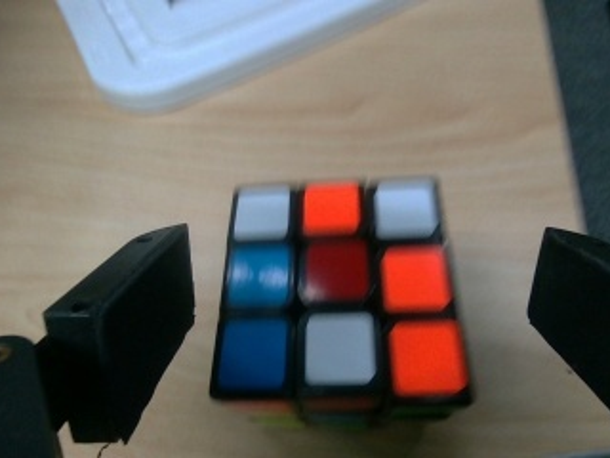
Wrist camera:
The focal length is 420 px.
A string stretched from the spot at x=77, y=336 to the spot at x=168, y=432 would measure 9.4 cm.
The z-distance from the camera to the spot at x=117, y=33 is 24.4 cm.
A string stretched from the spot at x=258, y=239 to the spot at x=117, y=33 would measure 20.1 cm.
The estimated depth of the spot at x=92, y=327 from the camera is 6.1 cm.
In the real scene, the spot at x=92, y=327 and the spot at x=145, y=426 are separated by 9.8 cm, point to point.
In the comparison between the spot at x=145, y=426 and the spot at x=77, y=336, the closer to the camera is the spot at x=77, y=336.
